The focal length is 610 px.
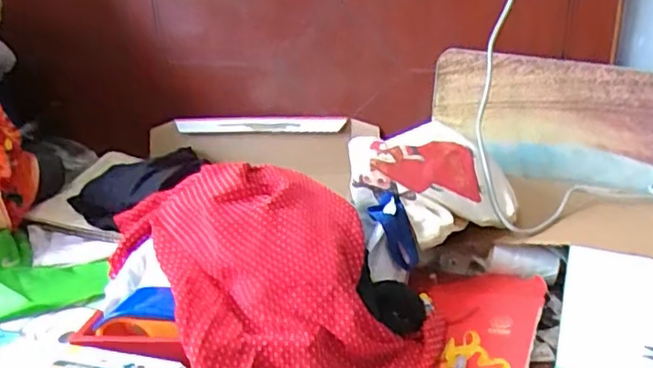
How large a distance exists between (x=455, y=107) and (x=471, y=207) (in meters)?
0.285

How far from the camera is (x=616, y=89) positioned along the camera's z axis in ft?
3.110

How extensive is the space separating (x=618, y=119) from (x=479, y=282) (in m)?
0.364

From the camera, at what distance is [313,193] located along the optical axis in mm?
838

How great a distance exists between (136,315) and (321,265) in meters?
0.224

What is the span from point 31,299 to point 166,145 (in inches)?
19.26

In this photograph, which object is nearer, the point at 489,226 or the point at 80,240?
the point at 489,226

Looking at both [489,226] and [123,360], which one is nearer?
[123,360]

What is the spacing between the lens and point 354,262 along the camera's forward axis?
0.756 m

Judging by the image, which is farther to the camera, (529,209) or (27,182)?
(27,182)

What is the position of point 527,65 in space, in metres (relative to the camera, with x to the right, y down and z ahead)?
(0.326, -0.192, 0.977)

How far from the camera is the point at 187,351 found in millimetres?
675

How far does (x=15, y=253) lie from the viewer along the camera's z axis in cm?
106.2

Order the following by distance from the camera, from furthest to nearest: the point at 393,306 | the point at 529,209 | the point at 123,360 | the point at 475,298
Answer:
1. the point at 529,209
2. the point at 475,298
3. the point at 393,306
4. the point at 123,360

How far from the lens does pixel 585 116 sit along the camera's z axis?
985 millimetres

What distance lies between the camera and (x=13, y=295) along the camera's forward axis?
0.877 m

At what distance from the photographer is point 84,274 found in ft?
3.156

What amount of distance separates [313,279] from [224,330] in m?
0.115

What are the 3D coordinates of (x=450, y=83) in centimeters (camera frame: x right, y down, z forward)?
(21.7, -17.4, 105.3)

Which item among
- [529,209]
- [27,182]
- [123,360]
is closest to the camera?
[123,360]

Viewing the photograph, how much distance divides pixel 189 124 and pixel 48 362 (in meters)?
0.643

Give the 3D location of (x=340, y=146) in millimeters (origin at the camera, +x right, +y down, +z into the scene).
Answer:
(28, -73, 1191)

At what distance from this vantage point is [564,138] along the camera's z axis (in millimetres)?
1015
